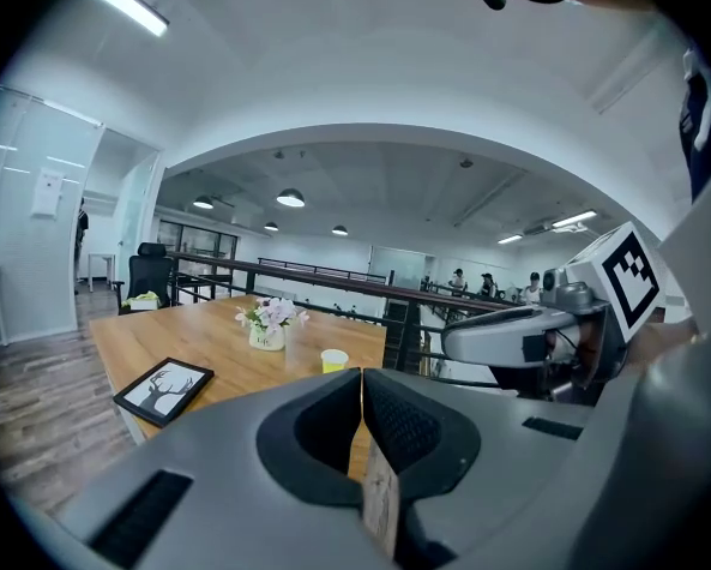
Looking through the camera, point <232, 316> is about 78 cm away.
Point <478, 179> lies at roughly 296 cm from the camera.
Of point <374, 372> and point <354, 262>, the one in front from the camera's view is point <374, 372>.
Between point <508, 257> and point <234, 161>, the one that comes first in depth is point <234, 161>.
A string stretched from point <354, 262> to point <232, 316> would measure 491 cm.
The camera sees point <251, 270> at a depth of 137 cm.
